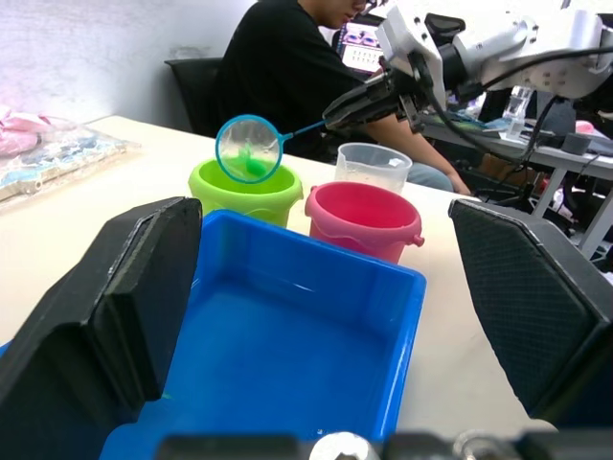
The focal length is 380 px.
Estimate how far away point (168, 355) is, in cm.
7.3
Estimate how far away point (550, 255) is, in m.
0.064
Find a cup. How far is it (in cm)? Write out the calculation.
Position in the image: (266, 200)
Edge pixels: (188, 181), (300, 199)
Apparent size = sqrt((300 - 188)^2 + (199 - 181)^2) = 113 px
Real size: about 10.6 cm
Depth = focal length * real size / apparent size = 380 * 10.6 / 113 = 35.6 cm
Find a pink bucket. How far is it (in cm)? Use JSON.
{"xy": [371, 216], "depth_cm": 39.3}
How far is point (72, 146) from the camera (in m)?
0.574
